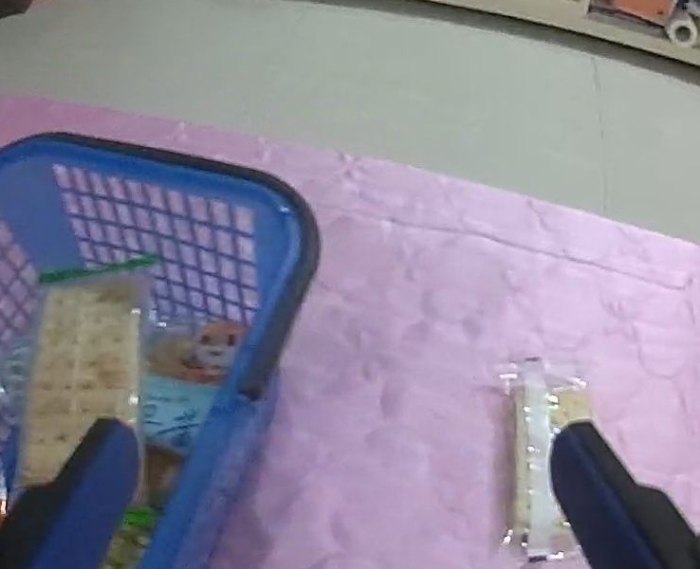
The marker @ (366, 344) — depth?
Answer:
I don't see any marker in this image.
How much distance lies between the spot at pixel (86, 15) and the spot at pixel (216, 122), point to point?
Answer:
approx 74.1 centimetres
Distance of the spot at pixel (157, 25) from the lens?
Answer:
137.1 centimetres.
